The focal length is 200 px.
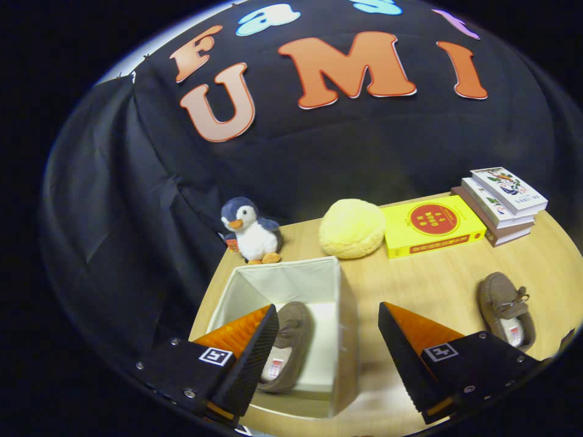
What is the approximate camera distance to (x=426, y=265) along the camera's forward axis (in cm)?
35.9

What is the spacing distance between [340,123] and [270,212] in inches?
18.98

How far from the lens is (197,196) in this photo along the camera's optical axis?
838mm

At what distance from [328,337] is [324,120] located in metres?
0.636

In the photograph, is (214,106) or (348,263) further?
(214,106)

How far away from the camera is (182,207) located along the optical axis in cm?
82.0

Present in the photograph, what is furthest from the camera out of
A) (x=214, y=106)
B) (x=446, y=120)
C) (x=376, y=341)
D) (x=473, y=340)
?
(x=214, y=106)

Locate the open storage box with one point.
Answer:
(346, 328)

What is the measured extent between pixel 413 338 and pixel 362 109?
61.8cm

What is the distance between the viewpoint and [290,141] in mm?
604

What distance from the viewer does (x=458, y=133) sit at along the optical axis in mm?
424

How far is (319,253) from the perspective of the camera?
52.6 cm

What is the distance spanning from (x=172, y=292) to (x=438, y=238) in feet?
3.439

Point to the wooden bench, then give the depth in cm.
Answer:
(431, 285), 31.3 cm

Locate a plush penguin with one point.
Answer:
(252, 230)

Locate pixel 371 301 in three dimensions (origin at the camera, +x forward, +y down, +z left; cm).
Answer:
(34.5, 19.4, -15.5)

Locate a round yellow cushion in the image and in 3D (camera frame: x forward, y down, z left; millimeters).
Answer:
(352,229), at (409, 26, -129)

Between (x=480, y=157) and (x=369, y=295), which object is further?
(x=480, y=157)

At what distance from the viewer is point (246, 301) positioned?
0.330m

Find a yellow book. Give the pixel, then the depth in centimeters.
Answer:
(434, 226), 39.4 centimeters

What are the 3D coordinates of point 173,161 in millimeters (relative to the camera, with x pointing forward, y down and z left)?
(746, -292, 541)

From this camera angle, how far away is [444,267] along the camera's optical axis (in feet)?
1.085
